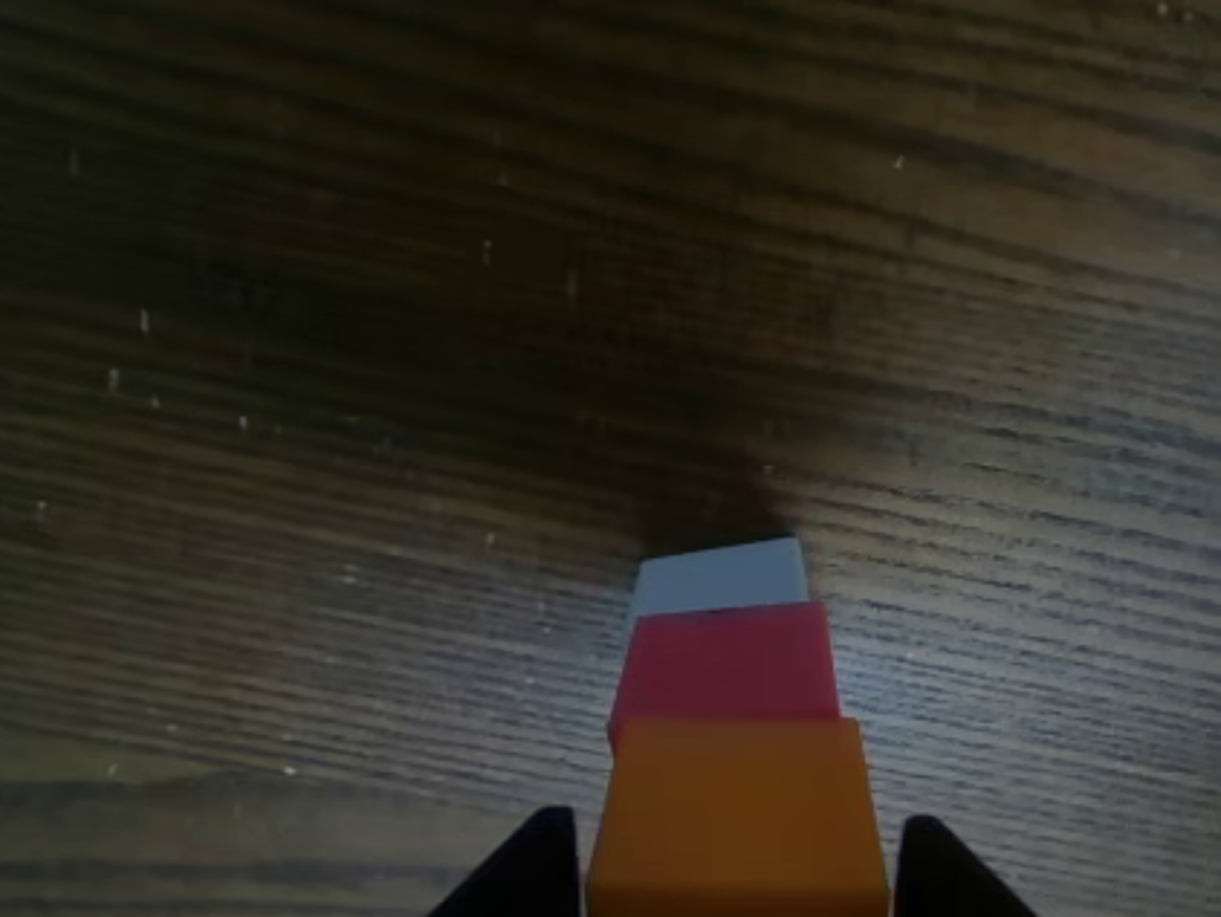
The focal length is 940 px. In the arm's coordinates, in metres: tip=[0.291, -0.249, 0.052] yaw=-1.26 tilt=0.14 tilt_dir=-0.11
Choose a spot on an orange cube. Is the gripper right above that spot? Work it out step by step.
Orange cube: at (739, 895)
Spot straight below the gripper: (725, 870)
Gap right in the picture ≈ 0.001 m
Gap up in the picture ≈ 0.010 m, ignoring height (the point only appears below the landing spot because of the viewpoint)
Picture right, in the arm's axes = (cos(yaw), sin(yaw)) = (cos(-1.26), sin(-1.26)) = (0.306, -0.952)
Picture up, in the arm's axes = (-sin(yaw), cos(yaw)) = (0.952, 0.306)
Move = gap right × picture right + gap up × picture up = 0.001 × (0.306, -0.952) + 0.010 × (0.952, 0.306) = (0.010, 0.002) m
Target = tip + move = (0.291, -0.249) + (0.010, 0.002) = (0.301, -0.247) m
Length of the move = √(0.010² + 0.002²) = 0.010 m
Lined up (within 0.02 m)? 0.010 < 0.02, so yes
